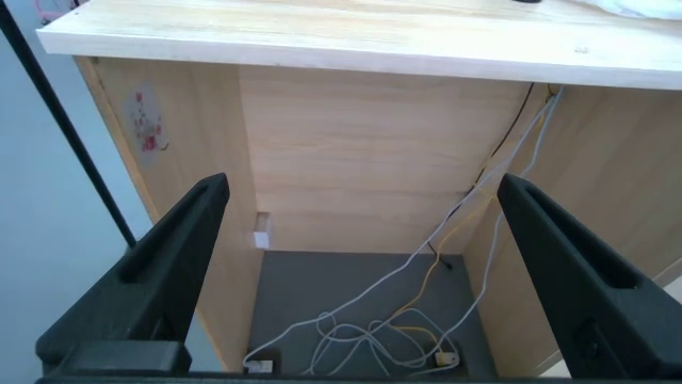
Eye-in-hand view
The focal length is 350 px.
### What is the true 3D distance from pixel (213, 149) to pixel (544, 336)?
90.0 cm

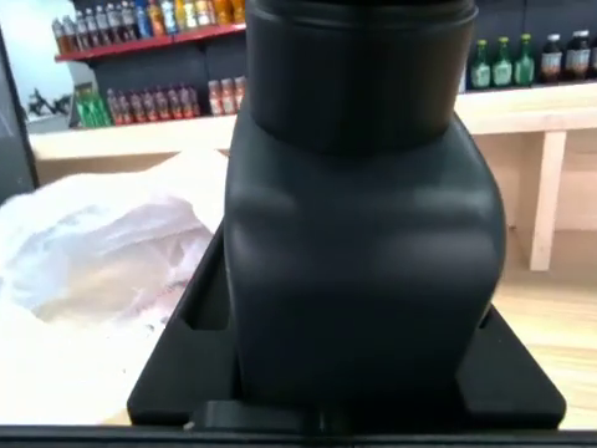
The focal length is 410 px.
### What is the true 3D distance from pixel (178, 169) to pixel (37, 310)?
24.8 cm

